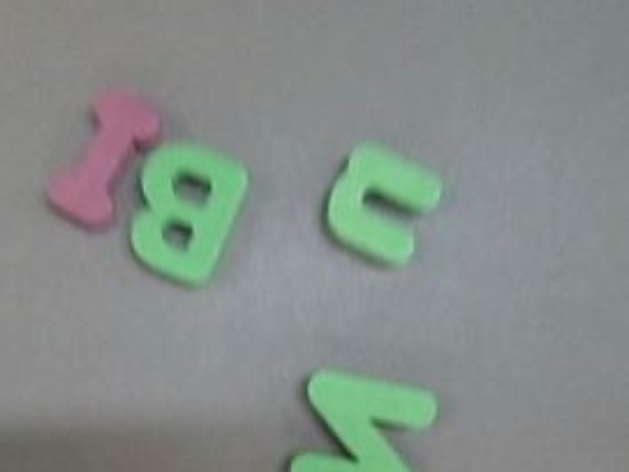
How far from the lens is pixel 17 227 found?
217mm

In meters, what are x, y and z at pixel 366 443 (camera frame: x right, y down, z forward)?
(0.012, 0.050, 0.216)

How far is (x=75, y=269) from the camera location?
0.218 m

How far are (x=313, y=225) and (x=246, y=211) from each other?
0.017m

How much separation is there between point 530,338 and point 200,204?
0.290 ft

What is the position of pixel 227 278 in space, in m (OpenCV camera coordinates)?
(-0.022, 0.011, 0.223)

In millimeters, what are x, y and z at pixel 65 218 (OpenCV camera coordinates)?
(-62, -5, 219)

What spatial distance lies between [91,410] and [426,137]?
10.7cm

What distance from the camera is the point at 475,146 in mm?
235

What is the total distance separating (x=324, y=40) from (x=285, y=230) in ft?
0.159

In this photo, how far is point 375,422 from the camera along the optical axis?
0.220 m

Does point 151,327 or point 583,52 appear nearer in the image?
point 151,327

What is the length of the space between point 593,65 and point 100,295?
0.135m

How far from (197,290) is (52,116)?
0.185 feet

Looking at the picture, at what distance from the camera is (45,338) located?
0.703 feet

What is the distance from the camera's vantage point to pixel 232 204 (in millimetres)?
218

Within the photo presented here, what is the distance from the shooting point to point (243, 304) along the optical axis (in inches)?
8.75

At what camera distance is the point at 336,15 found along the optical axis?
0.772 ft

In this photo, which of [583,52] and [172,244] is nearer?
[172,244]

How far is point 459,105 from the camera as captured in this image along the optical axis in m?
0.236
